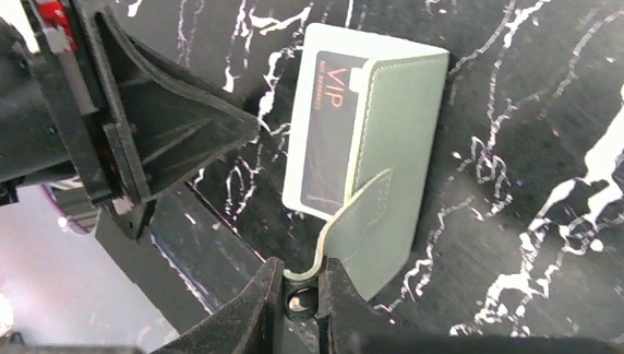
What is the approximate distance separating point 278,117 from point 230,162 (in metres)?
0.053

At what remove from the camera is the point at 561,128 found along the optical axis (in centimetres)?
19.7

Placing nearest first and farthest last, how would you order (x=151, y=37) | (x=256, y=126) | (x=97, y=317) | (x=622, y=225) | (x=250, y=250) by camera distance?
(x=622, y=225) < (x=256, y=126) < (x=250, y=250) < (x=151, y=37) < (x=97, y=317)

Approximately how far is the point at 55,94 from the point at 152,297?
25.0 cm

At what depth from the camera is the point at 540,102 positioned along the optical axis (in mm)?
200

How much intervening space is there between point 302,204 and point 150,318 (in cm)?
22.4

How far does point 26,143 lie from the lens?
0.206m

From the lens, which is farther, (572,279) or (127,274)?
(127,274)

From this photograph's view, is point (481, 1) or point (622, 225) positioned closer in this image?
point (622, 225)

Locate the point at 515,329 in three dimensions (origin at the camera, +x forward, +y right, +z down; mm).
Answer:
(221, 99, 74)

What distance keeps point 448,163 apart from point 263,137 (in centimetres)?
11.9

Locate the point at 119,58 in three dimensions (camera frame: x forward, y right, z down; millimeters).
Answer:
(212, -84, -51)

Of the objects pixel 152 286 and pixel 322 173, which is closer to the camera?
pixel 322 173

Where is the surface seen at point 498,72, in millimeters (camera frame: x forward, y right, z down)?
(209, 82, -46)

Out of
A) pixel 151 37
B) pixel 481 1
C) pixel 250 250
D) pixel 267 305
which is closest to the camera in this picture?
pixel 267 305

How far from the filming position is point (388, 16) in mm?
235

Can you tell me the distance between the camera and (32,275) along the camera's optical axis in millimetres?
542

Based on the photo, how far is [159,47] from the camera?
1.114 ft

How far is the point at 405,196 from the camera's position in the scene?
223mm

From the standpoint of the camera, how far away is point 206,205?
13.53 inches

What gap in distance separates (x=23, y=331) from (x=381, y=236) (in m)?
0.574

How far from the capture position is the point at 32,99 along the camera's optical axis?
7.92 inches
